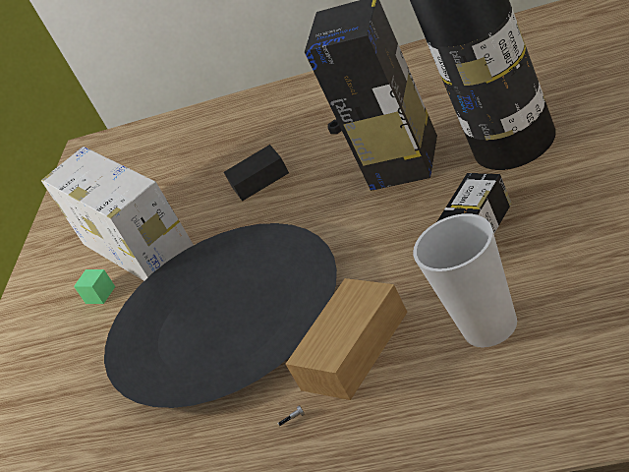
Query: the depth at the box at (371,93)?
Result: 134cm
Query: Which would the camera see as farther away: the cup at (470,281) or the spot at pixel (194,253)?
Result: the spot at pixel (194,253)
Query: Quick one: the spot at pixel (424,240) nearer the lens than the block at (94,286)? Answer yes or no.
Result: yes
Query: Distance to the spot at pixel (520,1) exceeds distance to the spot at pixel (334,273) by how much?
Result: 40cm
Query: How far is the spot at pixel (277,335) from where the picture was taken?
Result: 130cm
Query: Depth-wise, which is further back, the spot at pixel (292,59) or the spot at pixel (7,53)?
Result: the spot at pixel (7,53)
